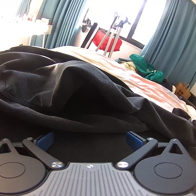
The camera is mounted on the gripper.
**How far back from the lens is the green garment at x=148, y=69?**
60.9 inches

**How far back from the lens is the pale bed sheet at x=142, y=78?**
25.7 inches

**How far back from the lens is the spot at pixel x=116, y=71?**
22.2 inches

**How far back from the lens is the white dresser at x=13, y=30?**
28.8 inches

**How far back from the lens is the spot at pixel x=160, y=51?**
60.0 inches

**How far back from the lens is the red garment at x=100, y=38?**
48.8 inches

